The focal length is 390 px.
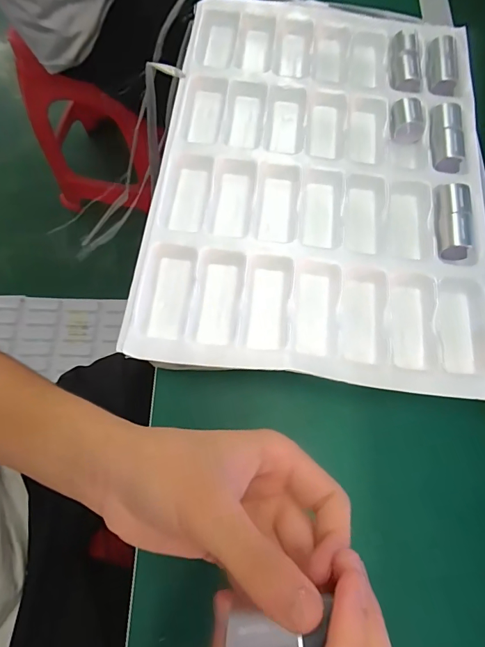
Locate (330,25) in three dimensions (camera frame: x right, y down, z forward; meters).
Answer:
(0.104, -0.351, 0.471)

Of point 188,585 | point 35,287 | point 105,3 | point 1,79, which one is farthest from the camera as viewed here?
point 1,79

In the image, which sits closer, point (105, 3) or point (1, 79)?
point (105, 3)

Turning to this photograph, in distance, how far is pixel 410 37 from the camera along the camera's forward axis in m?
0.450

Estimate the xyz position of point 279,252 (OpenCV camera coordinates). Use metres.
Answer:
(0.035, -0.066, 0.366)

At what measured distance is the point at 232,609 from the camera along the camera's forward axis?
17.1 centimetres

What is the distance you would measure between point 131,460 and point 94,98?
34.62 inches

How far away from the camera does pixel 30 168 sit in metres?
1.140

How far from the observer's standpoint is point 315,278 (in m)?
0.369

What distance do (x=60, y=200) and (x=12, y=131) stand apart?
0.250m

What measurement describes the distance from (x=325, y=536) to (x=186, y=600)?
0.592 feet

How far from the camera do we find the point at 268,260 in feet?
1.205

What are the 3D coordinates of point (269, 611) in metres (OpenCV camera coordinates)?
(0.011, 0.111, 0.148)

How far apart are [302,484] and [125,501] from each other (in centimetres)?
8.9

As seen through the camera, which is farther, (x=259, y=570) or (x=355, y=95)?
(x=355, y=95)

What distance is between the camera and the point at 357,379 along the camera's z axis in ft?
1.047

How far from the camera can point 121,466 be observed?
0.617ft

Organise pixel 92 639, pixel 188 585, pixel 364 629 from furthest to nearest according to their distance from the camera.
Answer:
pixel 92 639 > pixel 188 585 > pixel 364 629

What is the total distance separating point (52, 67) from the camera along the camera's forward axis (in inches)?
29.85

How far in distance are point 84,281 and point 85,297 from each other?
0.046m

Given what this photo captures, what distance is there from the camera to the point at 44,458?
21.8 cm

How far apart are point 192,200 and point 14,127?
1074 millimetres

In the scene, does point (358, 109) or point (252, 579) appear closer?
point (252, 579)
